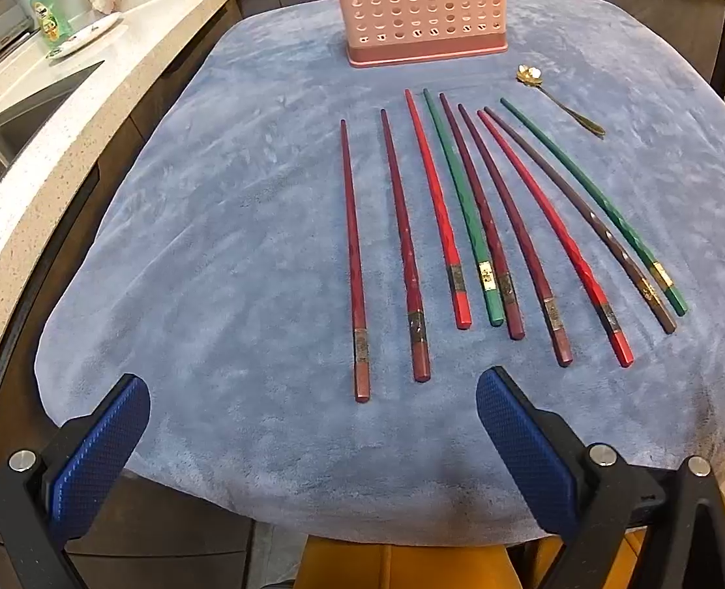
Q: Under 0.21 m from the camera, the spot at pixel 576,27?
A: nope
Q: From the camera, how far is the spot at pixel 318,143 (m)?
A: 0.318 m
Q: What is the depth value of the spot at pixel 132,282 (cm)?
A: 26.3 cm
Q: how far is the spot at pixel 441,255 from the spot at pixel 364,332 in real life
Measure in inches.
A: 2.8 in
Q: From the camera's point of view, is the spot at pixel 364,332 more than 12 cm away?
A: yep
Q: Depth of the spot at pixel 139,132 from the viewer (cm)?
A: 42.7 cm
